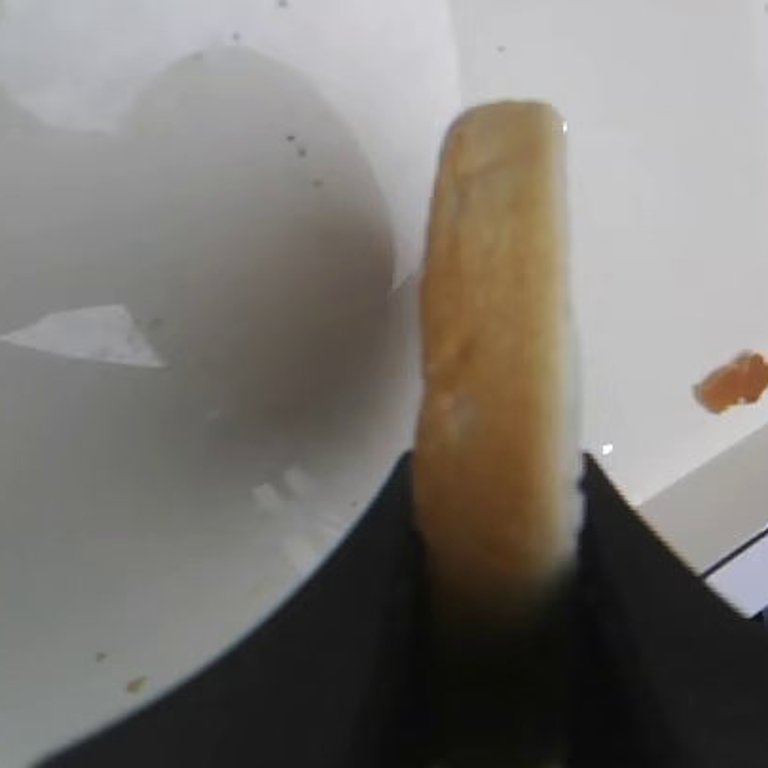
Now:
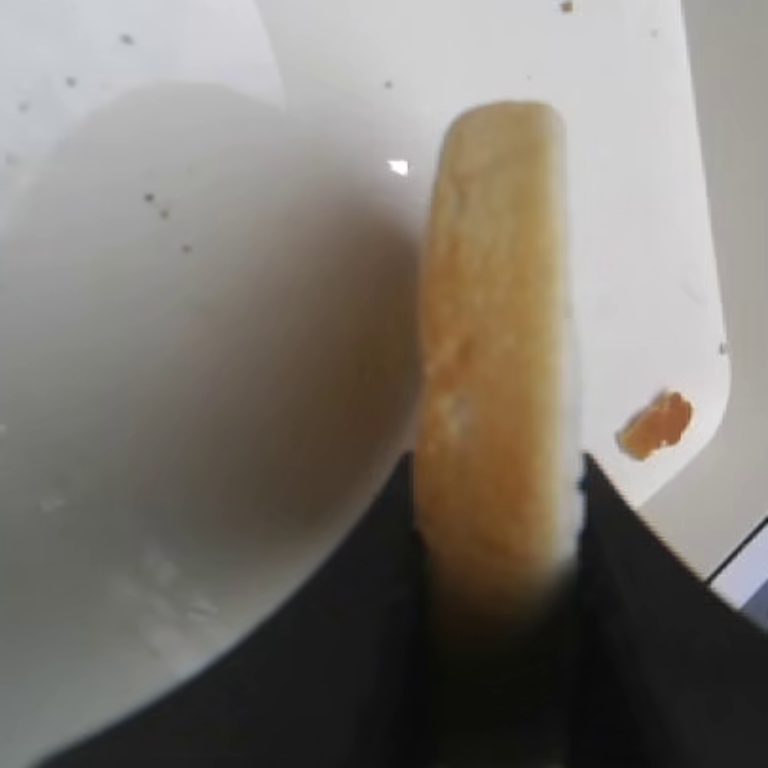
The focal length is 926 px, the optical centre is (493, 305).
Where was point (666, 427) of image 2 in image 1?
[745, 385]
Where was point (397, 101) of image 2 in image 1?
[507, 63]
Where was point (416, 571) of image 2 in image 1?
on the gripper
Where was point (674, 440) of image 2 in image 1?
[752, 399]
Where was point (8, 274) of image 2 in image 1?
[174, 188]
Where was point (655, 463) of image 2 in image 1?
[731, 418]
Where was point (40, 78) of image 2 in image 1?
[209, 30]
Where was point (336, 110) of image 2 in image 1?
[452, 68]
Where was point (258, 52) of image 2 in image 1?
[388, 14]
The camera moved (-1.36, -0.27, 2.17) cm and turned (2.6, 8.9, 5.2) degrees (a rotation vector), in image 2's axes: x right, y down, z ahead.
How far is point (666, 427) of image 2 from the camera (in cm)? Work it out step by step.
Match in image 1: (745, 385)
Lens distortion: small
Corrected for the turn = (745, 385) rotated by (-2.6, -8.9, -5.2) degrees = (604, 408)
Shift in x = 604 - 666 = -62 px
Pixels from centre = 604 - 493 = 111 px
Depth = (focal length * move right - pixels from centre * move ahead) / shift = (926 * (-1.36) - 111 * 2.17) / (-62) = (-1259.36 - 240.87) / (-62) = -1500.23 / (-62) = 24.2 cm
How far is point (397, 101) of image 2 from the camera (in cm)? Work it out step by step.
Match in image 1: (507, 63)
Lens distortion: small
Corrected for the turn = (507, 63) rotated by (-2.6, -8.9, -5.2) degrees = (343, 111)
Shift in x = 343 - 397 = -54 px
Pixels from centre = 343 - 493 = -150 px
Depth = (focal length * move right - pixels from centre * move ahead) / shift = (926 * (-1.36) - (-150) * 2.17) / (-54) = (-1259.36 - (-325.5)) / (-54) = -933.86 / (-54) = 17.3 cm
